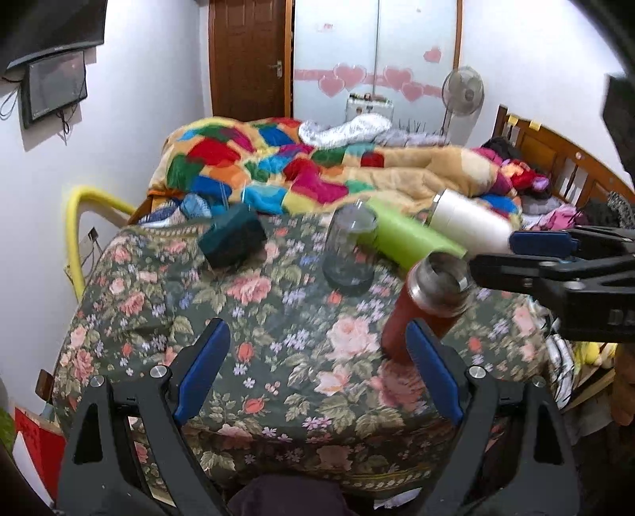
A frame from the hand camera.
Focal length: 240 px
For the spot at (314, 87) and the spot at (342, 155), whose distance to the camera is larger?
Comparing how far the spot at (314, 87) and the spot at (342, 155) are from the camera, the farther is the spot at (314, 87).
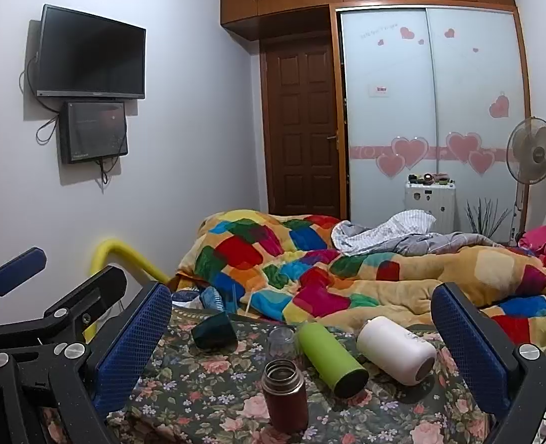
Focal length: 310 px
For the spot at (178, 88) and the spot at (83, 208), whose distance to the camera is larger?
Comparing how far the spot at (178, 88) and the spot at (83, 208) are from the camera, the farther is the spot at (178, 88).
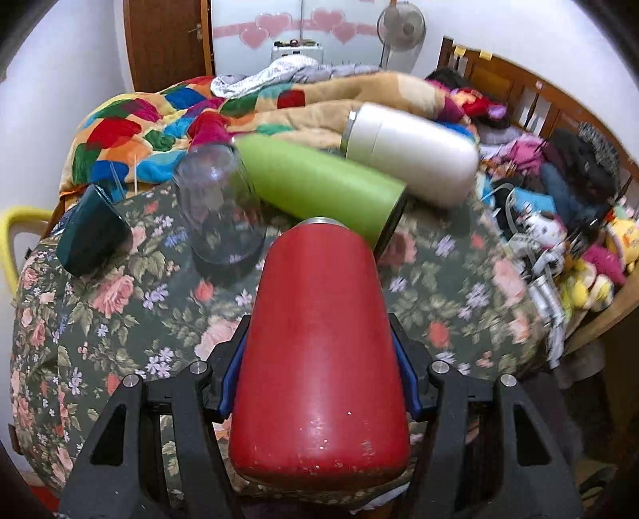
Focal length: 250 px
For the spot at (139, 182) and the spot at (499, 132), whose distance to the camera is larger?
Comparing how far the spot at (139, 182) and the spot at (499, 132) are from the camera, the farther is the spot at (499, 132).
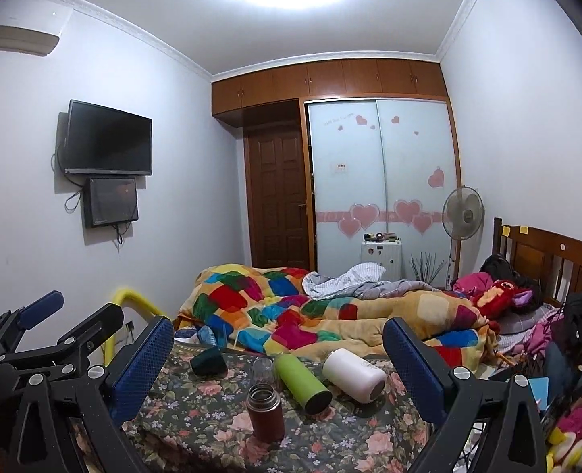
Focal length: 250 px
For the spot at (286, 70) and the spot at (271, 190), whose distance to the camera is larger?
Comparing how far the spot at (286, 70) and the spot at (271, 190) are from the camera, the farther is the spot at (271, 190).
